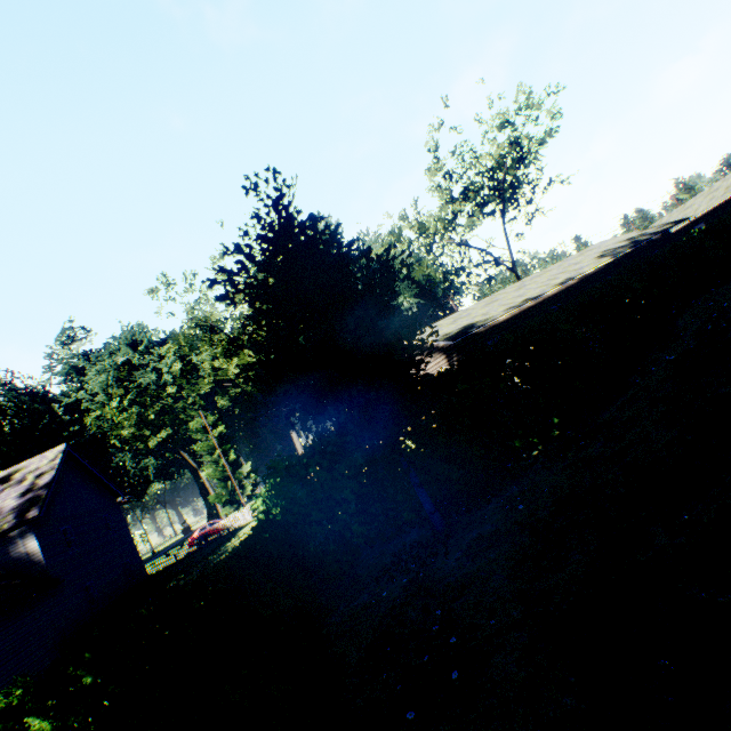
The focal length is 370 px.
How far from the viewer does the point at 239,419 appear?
261ft

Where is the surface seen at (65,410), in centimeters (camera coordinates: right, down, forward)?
(-4773, 718, 5819)

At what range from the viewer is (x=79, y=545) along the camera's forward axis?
2194 centimetres

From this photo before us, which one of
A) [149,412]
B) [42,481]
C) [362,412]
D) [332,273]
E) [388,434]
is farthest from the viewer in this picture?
[149,412]

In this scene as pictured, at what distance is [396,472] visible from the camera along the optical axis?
7320mm

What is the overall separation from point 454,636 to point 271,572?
8.74 feet

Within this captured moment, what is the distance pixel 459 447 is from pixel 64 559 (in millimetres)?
23519

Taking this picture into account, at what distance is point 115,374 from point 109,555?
130 feet

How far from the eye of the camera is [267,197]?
820 centimetres

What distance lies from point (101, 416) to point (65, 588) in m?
48.8

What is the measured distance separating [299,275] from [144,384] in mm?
56329

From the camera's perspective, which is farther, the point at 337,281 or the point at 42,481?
the point at 42,481

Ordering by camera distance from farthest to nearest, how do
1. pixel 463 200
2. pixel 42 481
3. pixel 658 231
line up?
pixel 463 200
pixel 658 231
pixel 42 481

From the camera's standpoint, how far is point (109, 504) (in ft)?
89.7

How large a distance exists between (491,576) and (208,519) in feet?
230

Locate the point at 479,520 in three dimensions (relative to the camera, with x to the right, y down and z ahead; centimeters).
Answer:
(243, 331, 782)

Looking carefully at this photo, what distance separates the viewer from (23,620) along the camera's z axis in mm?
16047

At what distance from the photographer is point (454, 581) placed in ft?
19.9

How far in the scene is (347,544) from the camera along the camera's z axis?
8812mm

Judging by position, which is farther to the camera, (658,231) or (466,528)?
(658,231)

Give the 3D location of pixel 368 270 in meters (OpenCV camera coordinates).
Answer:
(0.06, -2.12, 8.11)

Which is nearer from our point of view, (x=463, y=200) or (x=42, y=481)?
(x=42, y=481)

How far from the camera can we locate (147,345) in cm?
5947
